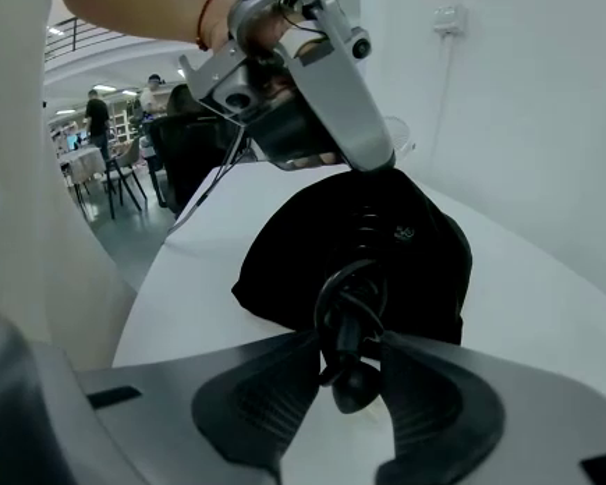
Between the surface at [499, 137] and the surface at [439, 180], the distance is 22.2 cm.
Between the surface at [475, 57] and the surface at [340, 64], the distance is 59.2 cm.
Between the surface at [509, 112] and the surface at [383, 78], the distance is 49.9 cm.
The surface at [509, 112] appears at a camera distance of 28.1 cm.
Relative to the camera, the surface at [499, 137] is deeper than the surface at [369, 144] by 22.6 cm.
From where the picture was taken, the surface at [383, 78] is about 62.2 cm away.
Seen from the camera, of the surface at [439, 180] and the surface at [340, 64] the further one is the surface at [439, 180].
